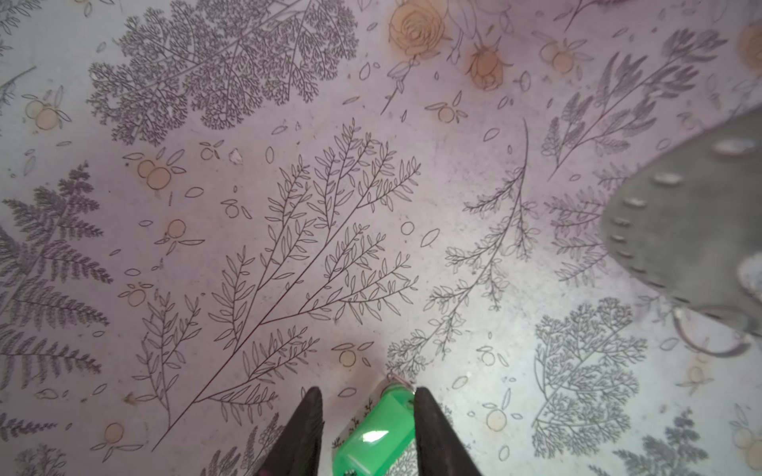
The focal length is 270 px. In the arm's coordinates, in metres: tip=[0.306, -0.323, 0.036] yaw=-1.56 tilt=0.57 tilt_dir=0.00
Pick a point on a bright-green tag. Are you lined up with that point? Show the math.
Bright-green tag: pixel (378, 433)
Going straight down, the gripper lands at: (367, 377)
Offset right in the picture ≈ 0.004 m
Offset up in the picture ≈ -0.018 m
Picture right, in the arm's axes = (cos(yaw), sin(yaw)) = (cos(-1.56), sin(-1.56)) = (0.011, -1.000)
Picture up, in the arm's axes = (-sin(yaw), cos(yaw)) = (1.000, 0.011)
Move = offset right * picture right + offset up * picture up = 0.004 * (0.011, -1.000) + (-0.018) * (1.000, 0.011) = (-0.018, -0.004) m
New position = tip + move = (0.306, -0.323) + (-0.018, -0.004) = (0.288, -0.327) m
Distance to move = sqrt((-0.018)^2 + (-0.004)^2) = 0.018 m
Lined up (within 0.02 m)? 0.018 < 0.02, so yes
